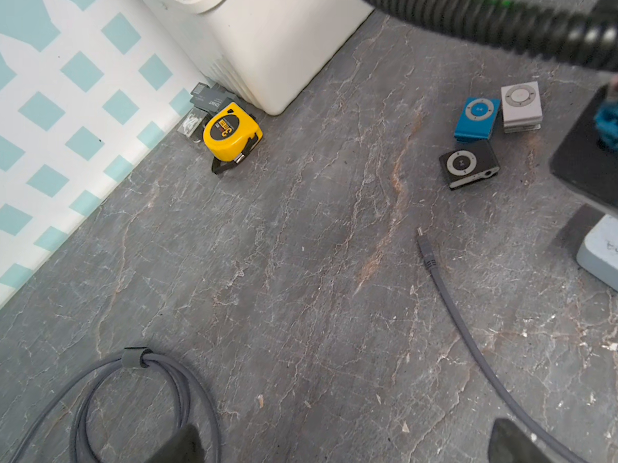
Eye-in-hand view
Q: Could you estimate how far the yellow tape measure @ (231, 134) is from the camera?
A: 14.2 in B: 8.1 in C: 2.7 in D: 4.7 in
A: A
Q: Let's figure out how wide the yellow tape measure @ (231, 134) is.
A: 2.2 in B: 7.9 in C: 4.1 in D: 15.2 in
A: A
